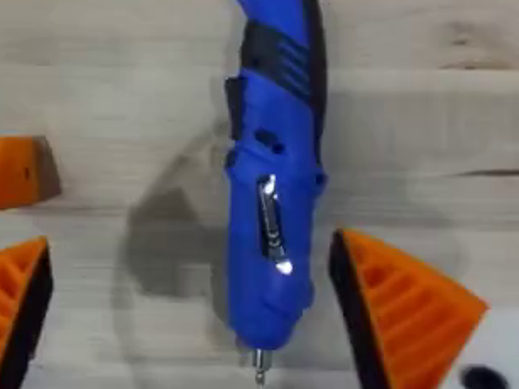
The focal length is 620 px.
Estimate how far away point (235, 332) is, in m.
0.344
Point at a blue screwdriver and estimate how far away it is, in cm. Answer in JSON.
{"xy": [278, 90], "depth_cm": 32.5}
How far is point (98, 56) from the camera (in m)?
0.369
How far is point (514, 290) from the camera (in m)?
0.360
